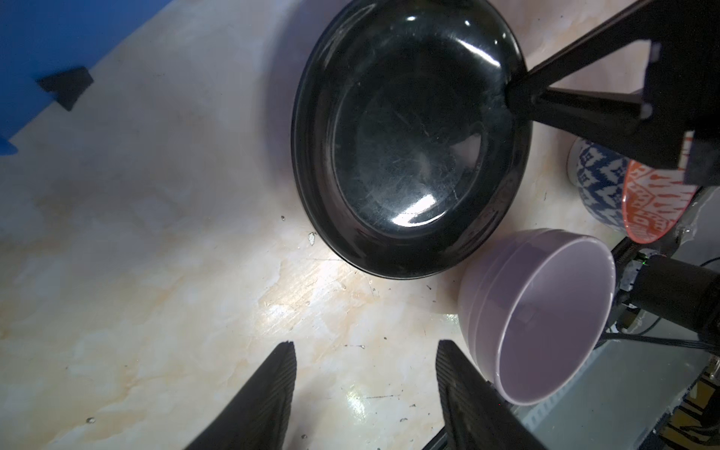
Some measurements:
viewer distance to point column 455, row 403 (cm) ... 8
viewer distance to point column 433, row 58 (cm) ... 15
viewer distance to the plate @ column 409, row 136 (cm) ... 15
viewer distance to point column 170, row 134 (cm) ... 12
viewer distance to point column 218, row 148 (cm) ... 13
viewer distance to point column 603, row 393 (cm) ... 38
